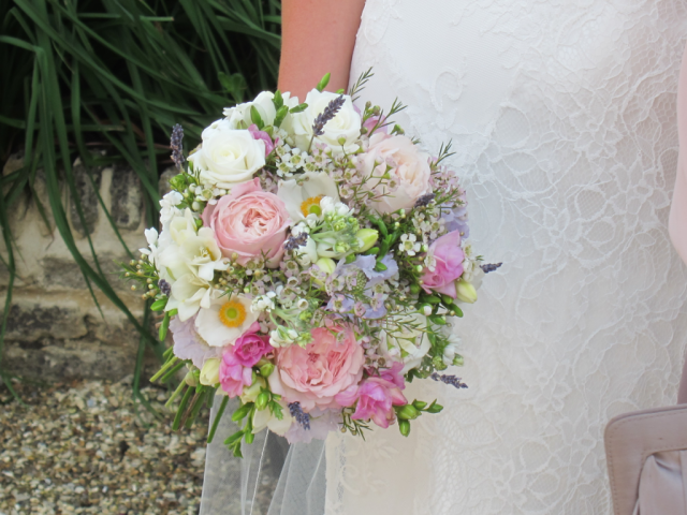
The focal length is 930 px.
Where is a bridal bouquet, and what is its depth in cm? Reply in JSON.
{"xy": [310, 268], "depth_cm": 71.0}
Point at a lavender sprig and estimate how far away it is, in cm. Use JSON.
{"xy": [177, 146], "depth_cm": 74.2}
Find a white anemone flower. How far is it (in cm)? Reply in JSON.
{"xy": [307, 194], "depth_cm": 74.7}
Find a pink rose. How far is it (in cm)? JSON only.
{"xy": [319, 368], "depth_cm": 73.4}
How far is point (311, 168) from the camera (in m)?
0.734
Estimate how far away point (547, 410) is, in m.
0.856
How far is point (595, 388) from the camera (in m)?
0.864
